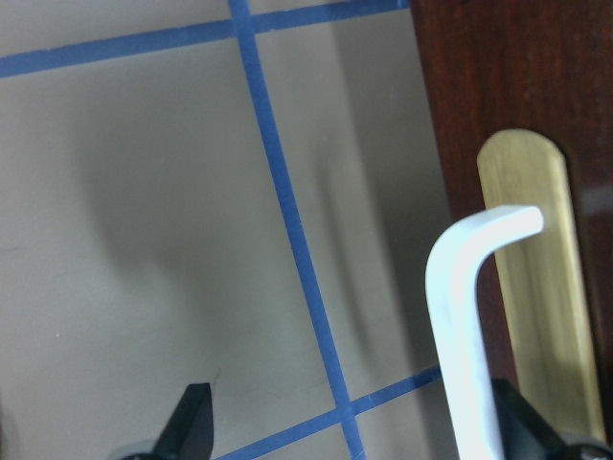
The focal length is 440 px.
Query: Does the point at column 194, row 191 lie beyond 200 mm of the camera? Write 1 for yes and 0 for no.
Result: 1
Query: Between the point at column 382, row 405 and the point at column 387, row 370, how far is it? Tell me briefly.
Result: approx 24 mm
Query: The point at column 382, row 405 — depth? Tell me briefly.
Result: Maybe 295 mm.
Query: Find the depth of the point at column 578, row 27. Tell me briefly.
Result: That's 114 mm.
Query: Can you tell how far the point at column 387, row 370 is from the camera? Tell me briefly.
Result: It's about 294 mm away.
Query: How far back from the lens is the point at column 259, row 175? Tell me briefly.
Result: Roughly 259 mm.
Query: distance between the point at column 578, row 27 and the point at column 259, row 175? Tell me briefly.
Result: Roughly 176 mm in a straight line.
